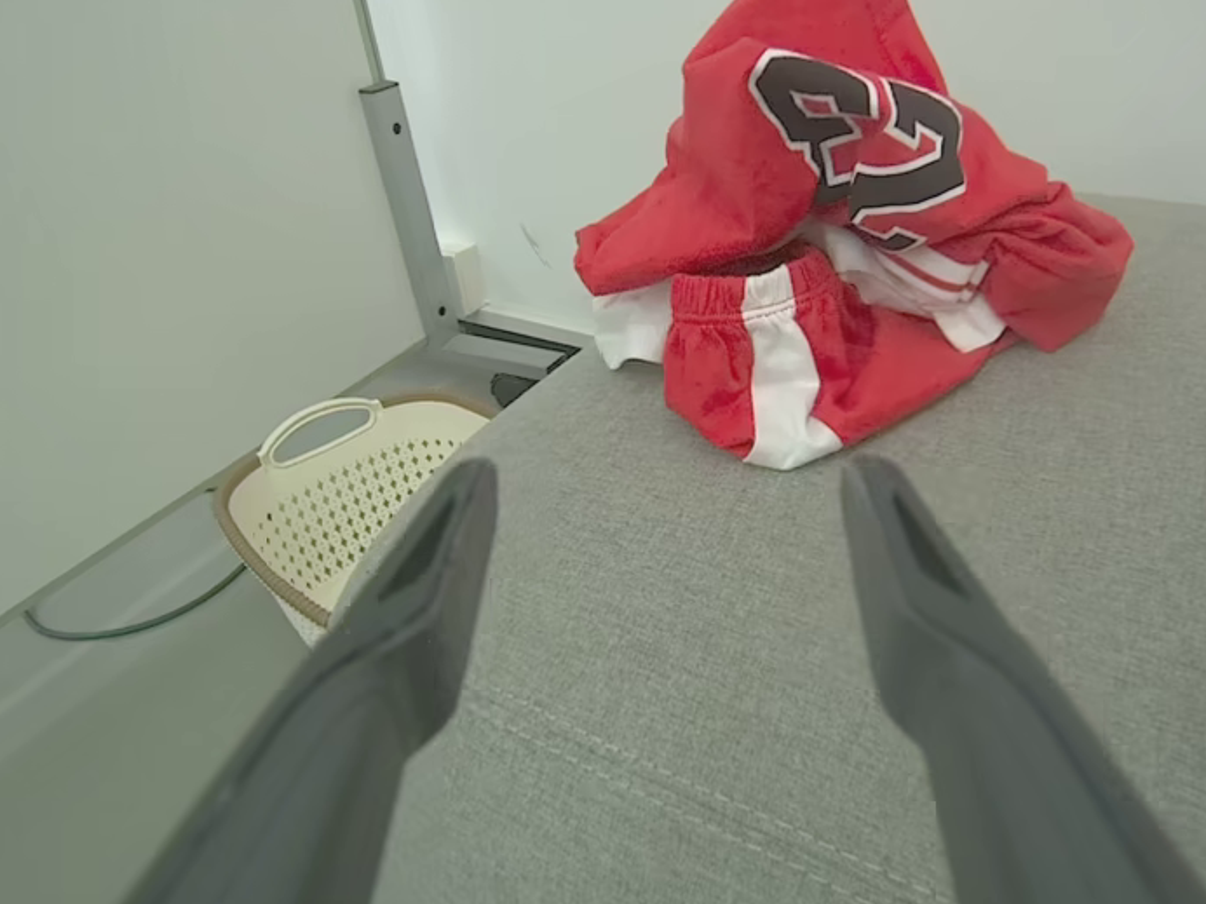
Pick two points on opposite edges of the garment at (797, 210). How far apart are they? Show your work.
True size ≈ 15.4 cm
Opposite edges: (683, 68), (942, 390)
Size in the image = √((942 - 683)² + (390 - 68)²) = 413 px
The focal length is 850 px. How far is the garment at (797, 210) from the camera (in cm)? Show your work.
Distance from the camera = focal length × true size / size in the image = 850 × 15.4 / 413 = 31.7 cm
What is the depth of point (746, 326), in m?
0.32
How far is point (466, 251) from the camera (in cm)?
103.8
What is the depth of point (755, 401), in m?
0.33
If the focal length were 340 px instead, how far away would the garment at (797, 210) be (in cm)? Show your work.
Distance from the camera = focal length × true size / size in the image = 340 × 15.4 / 413 = 12.7 cm
